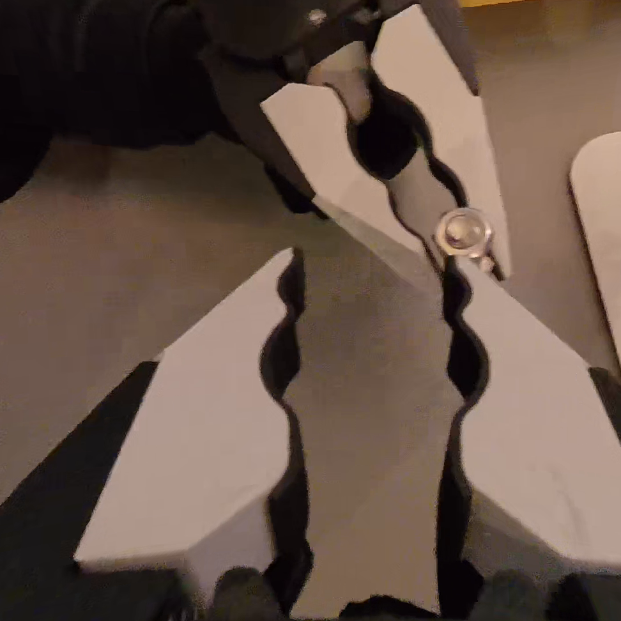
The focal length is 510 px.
So how far is the spot at (403,460) from the spot at (429,110) in mm? Answer: approximately 174 mm
In this picture, how far from the camera is the spot at (429,110) in mm? Answer: approximately 177 mm
Depth-wise, the spot at (376,190) or the spot at (119,287): which comes first? Answer: the spot at (376,190)
Give me the depth of the spot at (92,158). I need it in mm. Answer: approximately 365 mm
What distance separates the spot at (403,460) from the camera in mm? Answer: approximately 265 mm
